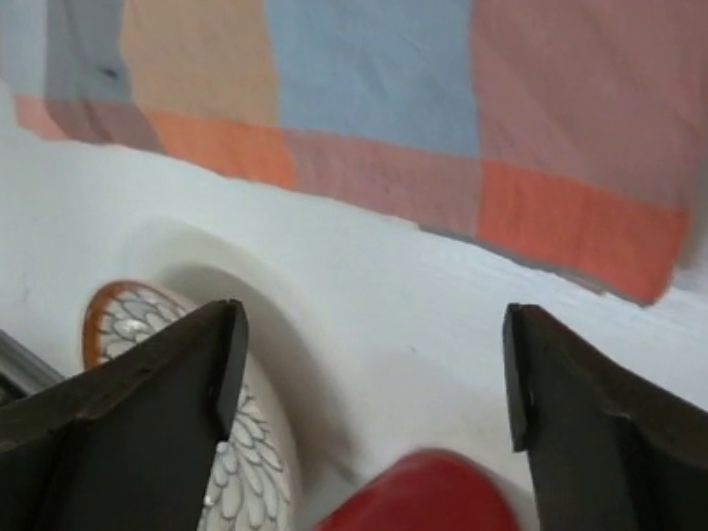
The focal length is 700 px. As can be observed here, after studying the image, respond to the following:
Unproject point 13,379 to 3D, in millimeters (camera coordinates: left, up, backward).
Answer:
(325, -108, -689)

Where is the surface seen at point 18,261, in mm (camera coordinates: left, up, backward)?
(284, 4, -607)

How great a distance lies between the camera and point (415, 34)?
0.261 m

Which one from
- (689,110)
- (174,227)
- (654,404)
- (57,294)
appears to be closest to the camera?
(654,404)

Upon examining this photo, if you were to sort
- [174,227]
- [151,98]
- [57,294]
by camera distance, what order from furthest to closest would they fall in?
[57,294]
[174,227]
[151,98]

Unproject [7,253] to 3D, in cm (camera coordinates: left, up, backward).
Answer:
(29.8, 1.1, -61.7)

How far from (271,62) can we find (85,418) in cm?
25.2

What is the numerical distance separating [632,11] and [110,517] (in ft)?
0.654

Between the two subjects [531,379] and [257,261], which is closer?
[531,379]

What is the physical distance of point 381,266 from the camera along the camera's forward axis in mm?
326

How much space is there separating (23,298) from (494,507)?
47.7 cm

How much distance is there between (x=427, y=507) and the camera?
30.6 centimetres

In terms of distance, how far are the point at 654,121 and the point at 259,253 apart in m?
0.228

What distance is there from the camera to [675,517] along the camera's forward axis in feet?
0.205

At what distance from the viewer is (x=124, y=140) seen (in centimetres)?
42.5

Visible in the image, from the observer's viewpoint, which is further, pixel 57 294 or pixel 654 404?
pixel 57 294

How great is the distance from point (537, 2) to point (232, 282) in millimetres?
248

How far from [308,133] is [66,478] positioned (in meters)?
0.248

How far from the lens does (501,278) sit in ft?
0.931

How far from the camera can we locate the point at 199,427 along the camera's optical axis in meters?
0.130

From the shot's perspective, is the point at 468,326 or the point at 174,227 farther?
the point at 174,227

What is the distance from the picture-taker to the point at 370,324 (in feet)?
1.132

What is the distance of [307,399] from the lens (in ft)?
1.321
